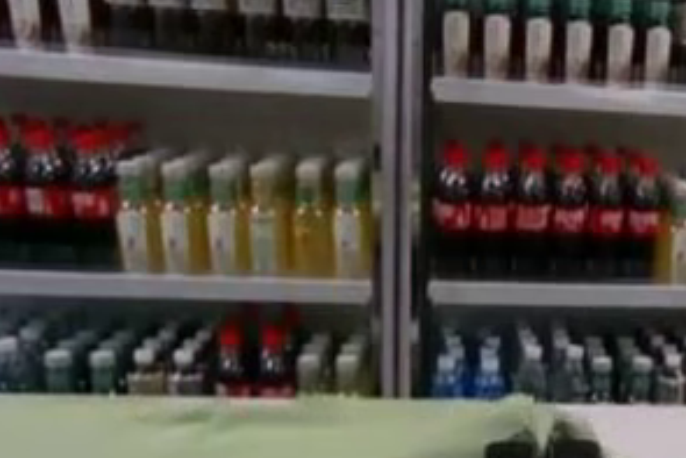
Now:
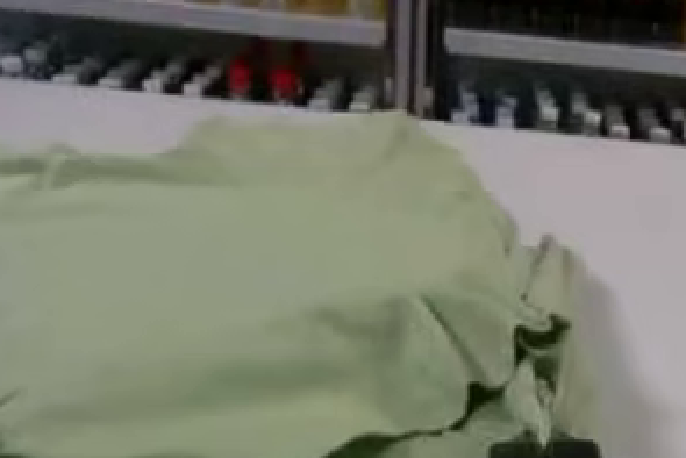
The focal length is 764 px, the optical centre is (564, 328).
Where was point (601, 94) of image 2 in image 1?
[580, 327]
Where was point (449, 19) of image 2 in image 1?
[432, 273]
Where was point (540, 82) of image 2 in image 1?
[522, 321]
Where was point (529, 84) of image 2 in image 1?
[511, 323]
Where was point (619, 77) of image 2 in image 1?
[597, 312]
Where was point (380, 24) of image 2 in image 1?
[366, 282]
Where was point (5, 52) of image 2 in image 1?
[1, 333]
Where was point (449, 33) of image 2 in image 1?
[433, 286]
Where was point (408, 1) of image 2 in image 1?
[392, 262]
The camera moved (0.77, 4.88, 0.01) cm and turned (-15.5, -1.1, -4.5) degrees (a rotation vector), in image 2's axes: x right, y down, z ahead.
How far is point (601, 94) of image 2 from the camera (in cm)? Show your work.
In image 1: (580, 327)
Lens distortion: small
Without the rotation = (580, 327) rotated by (15.5, 1.1, 4.5) degrees = (604, 117)
Shift in y = 117 - 94 = 23 px
Pixels from centre = 117 - 328 = -211 px
Depth = (focal length * move down - pixels from centre * move ahead) / shift = (764 * 4.88 - (-211) * 0.01) / 23 = (3728.32 - (-2.11)) / 23 = 3730.43 / 23 = 162.2 cm
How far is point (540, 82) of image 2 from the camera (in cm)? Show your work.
In image 1: (522, 321)
Lens distortion: small
Without the rotation = (522, 321) rotated by (15.5, 1.1, 4.5) degrees = (544, 106)
Shift in y = 106 - 82 = 24 px
Pixels from centre = 106 - 328 = -222 px
Depth = (focal length * move down - pixels from centre * move ahead) / shift = (764 * 4.88 - (-222) * 0.01) / 24 = (3728.32 - (-2.22)) / 24 = 3730.54 / 24 = 155.4 cm
